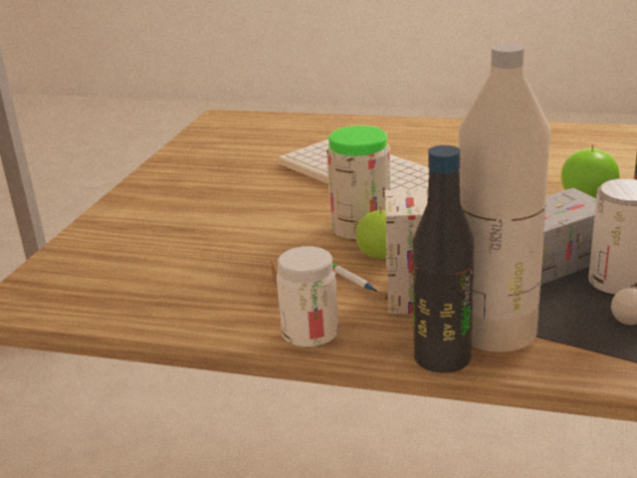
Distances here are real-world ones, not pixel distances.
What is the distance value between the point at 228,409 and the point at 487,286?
1.121 m

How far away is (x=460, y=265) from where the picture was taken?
0.802 meters

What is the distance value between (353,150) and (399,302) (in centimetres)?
22.2

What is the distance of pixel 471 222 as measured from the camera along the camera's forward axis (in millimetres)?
829

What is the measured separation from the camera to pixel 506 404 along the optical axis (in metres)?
0.843

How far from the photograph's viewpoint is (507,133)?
0.774 meters

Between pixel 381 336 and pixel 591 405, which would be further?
pixel 381 336

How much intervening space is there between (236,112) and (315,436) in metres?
0.687

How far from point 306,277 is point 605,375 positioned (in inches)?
12.49

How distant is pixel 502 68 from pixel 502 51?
0.016 metres

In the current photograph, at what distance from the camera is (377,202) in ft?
3.614

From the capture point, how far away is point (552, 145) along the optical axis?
1.392 m

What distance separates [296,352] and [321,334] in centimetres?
3.5

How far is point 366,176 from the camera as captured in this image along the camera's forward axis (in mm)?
1079

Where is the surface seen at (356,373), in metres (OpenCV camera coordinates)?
(0.040, 0.141, 0.877)

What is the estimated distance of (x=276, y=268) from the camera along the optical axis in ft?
3.368

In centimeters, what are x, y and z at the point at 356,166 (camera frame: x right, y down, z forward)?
(4.9, -9.2, 107.2)

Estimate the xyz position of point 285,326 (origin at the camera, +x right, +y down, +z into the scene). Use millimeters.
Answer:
(-36, 94, 907)

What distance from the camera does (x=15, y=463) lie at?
5.716ft
